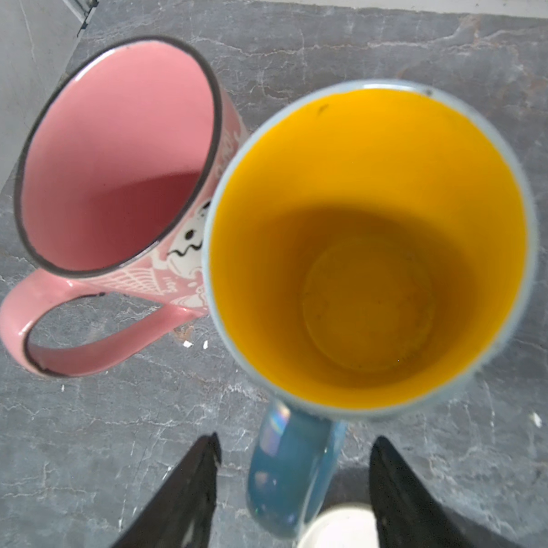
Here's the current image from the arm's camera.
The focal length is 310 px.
**If the camera wanted to lean toward the upright pink mug @ column 116, row 156, which way would it lean, right or left?
[1] right [2] left**
[2] left

**If the only one of the blue handle @ column 291, row 474 and the upright pink mug @ column 116, row 156 left unmoved is the one nearest the lens, is the blue handle @ column 291, row 474 left unmoved?
[1] yes [2] no**
[1] yes

**With x increasing rightward, is the step dx from the image centre to the upright pink mug @ column 116, row 156 positive?
[1] no [2] yes**
[1] no

**Which wording, farther from or closer to, turns 'the blue handle @ column 291, row 474 is ___ the lens than the upright pink mug @ column 116, row 156' into a correct statement?
[1] closer to [2] farther from**
[1] closer to

